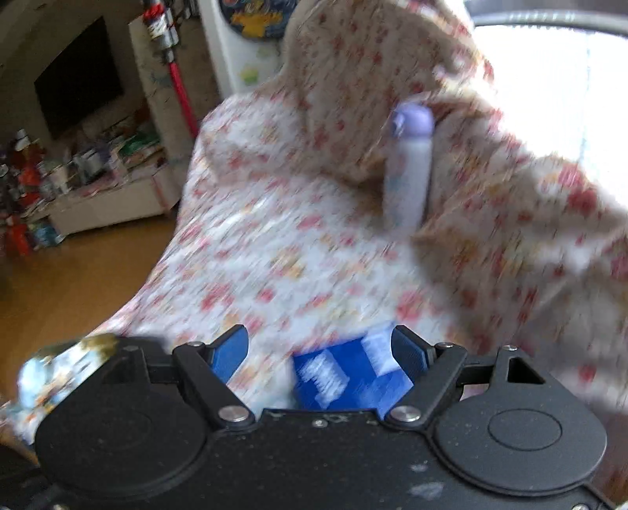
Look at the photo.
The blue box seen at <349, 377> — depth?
The camera is 215 millimeters from the blue box seen at <349, 377>.
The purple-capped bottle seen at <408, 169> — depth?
The camera is 372 millimeters from the purple-capped bottle seen at <408, 169>.
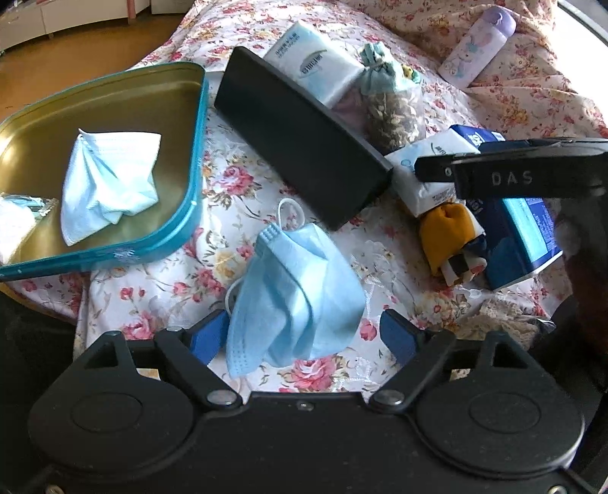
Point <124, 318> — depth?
The camera is 157 millimeters from point <124, 318>.
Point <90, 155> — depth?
The camera is 153 millimeters from point <90, 155>.
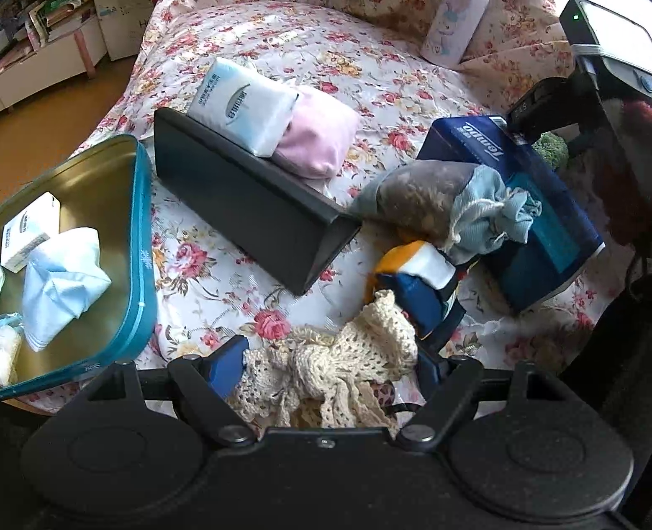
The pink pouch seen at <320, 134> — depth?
The camera is 219 millimeters from the pink pouch seen at <320, 134>.
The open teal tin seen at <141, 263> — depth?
The camera is 177 millimeters from the open teal tin seen at <141, 263>.
